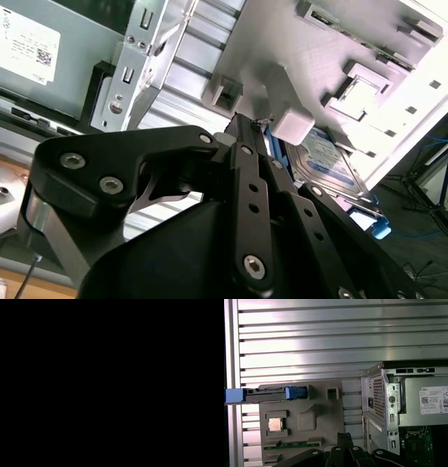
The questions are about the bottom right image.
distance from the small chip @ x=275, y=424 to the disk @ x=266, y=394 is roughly 16.2 centimeters
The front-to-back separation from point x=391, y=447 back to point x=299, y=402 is 16.4 centimeters.
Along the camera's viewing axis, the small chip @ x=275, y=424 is 34.4 centimeters out.
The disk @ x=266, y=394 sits 21.2 centimeters from the camera.
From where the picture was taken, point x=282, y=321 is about 37.3 centimeters away.
